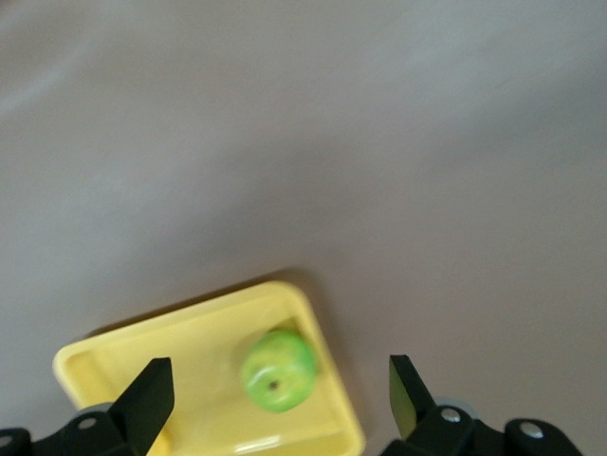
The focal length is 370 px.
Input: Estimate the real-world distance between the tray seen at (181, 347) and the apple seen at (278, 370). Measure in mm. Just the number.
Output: 143
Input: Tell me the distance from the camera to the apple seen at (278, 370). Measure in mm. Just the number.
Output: 382
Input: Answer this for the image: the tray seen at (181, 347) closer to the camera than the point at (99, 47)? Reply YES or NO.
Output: NO.
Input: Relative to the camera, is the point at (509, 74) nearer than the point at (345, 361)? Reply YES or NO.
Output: YES.
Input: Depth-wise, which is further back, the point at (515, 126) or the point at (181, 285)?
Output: point at (181, 285)
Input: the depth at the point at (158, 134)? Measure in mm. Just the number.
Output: 385
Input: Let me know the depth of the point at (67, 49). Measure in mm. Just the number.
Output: 367
